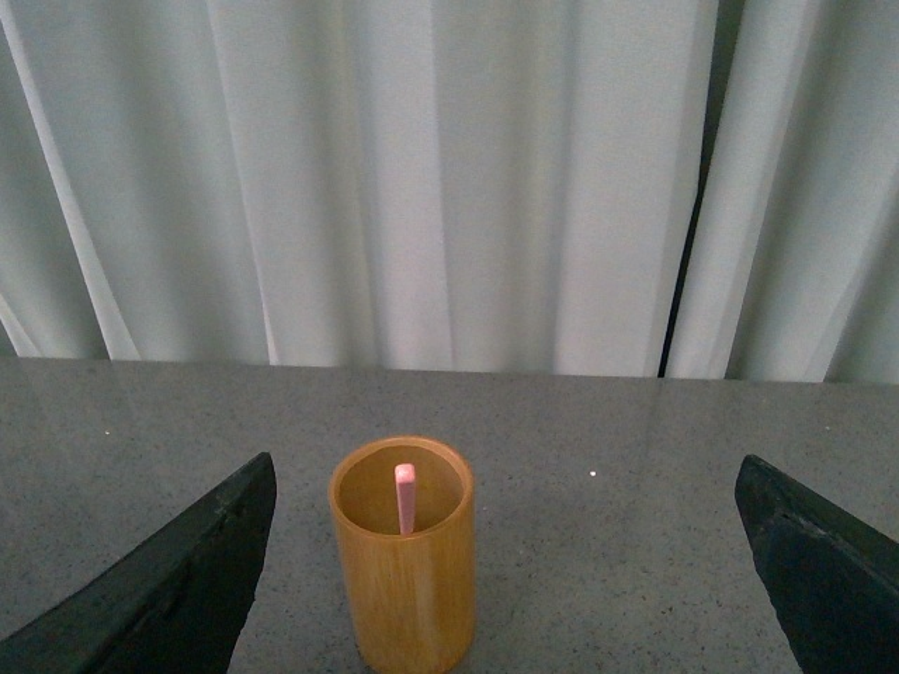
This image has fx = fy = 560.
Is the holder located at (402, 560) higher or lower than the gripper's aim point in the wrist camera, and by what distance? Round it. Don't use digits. seventeen centimetres down
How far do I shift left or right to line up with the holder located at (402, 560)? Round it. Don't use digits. three centimetres to the left
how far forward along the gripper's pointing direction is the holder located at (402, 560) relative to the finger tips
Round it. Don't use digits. eleven centimetres
